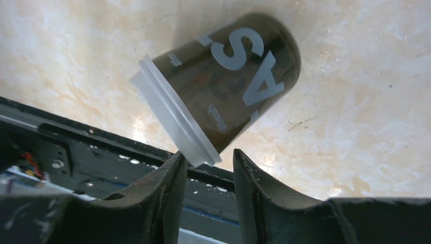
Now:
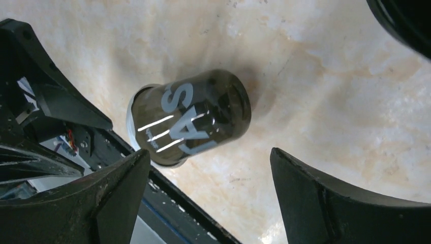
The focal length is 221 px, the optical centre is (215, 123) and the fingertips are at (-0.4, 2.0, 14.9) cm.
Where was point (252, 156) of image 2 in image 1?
[319, 87]
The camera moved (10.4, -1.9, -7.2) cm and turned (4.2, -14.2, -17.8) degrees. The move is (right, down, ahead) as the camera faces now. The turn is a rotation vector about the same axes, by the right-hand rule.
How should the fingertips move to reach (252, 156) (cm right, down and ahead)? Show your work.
In image 1: (319, 87)
Lens distortion: small
Corrected for the turn = (319, 87) rotated by (-4.2, 14.2, 17.8) degrees = (400, 147)
Disparity in x = 400 - 252 = 148 px
Pixels from centre = 400 - 215 = 185 px
Depth = (focal length × move right - pixels from centre × move ahead) / disparity = (221 × 10.4 - 185 × (-7.2)) / 148 = (2298.4 - (-1332)) / 148 = 3630.4 / 148 = 24.5 cm
Right of the camera = (x - centre x) × depth / focal length = (252 - 215) × 24.5 / 221 = 4.1 cm
Down from the camera = (y - centre y) × depth / focal length = (156 - 123) × 24.5 / 221 = 3.7 cm
From the fingertips = (right, down, depth) - fingertips = (4.1, 3.7, 24.5) - (-0.4, 2.0, 14.9) = (4.5, 1.7, 9.6) cm
Between the fingers? no
